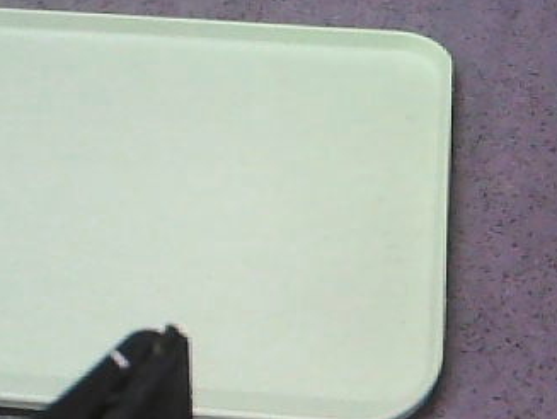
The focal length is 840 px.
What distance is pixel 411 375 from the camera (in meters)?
0.32

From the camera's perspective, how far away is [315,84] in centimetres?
46.7

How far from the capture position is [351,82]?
0.47 meters

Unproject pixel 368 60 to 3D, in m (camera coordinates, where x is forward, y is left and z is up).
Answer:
(0.483, -0.052, 0.087)

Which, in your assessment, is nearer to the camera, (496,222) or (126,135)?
(496,222)

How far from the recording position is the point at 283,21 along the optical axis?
52.4 cm

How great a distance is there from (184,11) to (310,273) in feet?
0.80

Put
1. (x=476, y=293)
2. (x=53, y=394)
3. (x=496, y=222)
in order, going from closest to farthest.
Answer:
(x=53, y=394)
(x=476, y=293)
(x=496, y=222)

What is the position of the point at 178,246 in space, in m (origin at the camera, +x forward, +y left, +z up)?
(0.384, 0.044, -0.016)

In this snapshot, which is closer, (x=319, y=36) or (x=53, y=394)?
(x=53, y=394)

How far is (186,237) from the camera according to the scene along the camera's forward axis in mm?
388

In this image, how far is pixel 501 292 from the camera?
0.35 metres

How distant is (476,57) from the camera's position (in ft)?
1.58

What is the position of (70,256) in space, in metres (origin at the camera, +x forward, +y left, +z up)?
(0.383, 0.090, -0.020)

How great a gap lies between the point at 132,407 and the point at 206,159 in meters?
0.33

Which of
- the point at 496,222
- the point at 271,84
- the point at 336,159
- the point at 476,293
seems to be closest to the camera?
the point at 476,293

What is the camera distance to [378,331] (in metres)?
0.34

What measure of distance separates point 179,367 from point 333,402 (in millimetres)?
214

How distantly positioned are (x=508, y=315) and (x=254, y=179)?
0.14 metres

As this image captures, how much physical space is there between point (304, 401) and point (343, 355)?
2.5 cm

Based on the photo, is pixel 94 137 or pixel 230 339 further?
pixel 94 137

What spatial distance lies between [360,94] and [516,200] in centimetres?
11.3

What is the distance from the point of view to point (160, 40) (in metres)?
0.51
